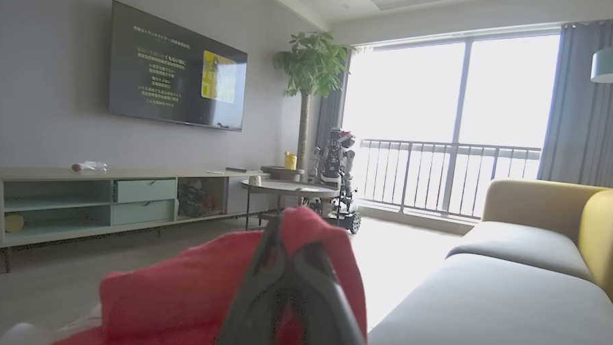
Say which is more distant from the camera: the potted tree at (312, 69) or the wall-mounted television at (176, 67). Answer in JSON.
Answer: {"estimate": "potted tree"}
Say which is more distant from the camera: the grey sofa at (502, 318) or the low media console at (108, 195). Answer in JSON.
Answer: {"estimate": "low media console"}
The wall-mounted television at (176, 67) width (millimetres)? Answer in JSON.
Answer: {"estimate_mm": 738}
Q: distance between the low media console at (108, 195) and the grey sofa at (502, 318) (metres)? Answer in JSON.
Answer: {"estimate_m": 2.042}
